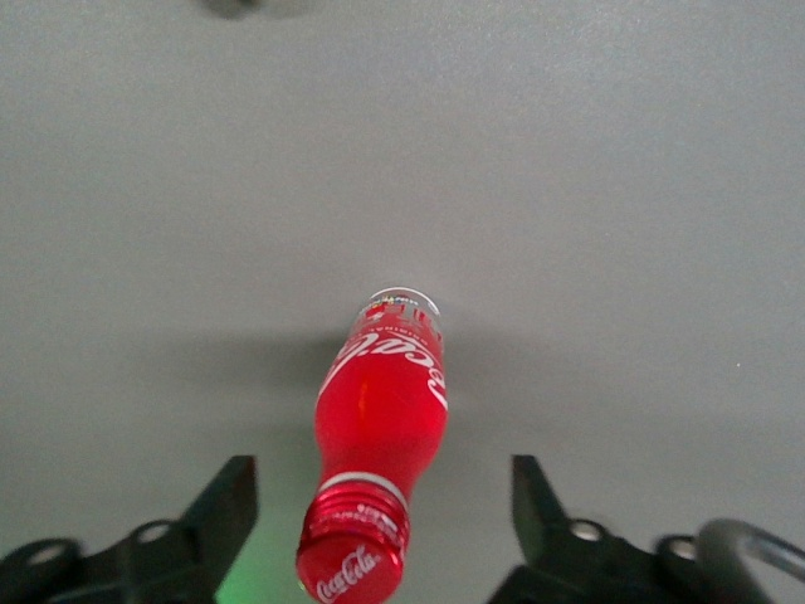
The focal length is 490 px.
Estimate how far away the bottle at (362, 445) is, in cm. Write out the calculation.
True size ≈ 3.7 cm
Opposite edges: (318, 440), (434, 455)
Size in the image = √((434 - 318)² + (455 - 440)²) = 117 px
Depth = focal length × true size / size in the image = 490 × 3.7 / 117 = 15.5 cm
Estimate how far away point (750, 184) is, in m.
0.27
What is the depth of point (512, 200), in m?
0.28
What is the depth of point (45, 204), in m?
0.28
